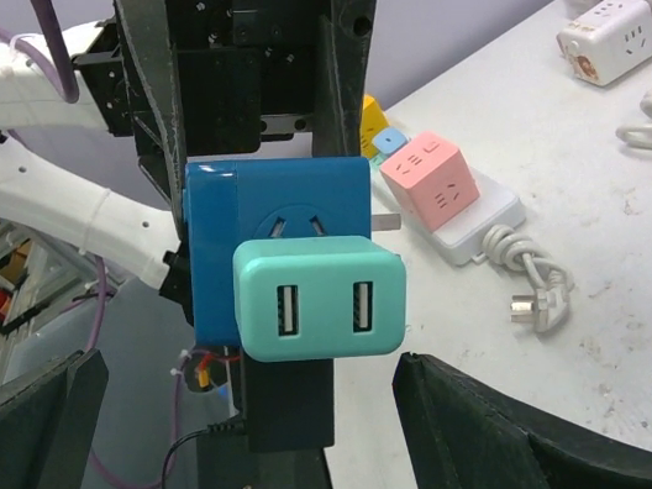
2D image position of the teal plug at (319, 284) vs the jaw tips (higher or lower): Higher.
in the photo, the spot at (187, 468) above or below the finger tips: Below.
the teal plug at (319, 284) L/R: Right.
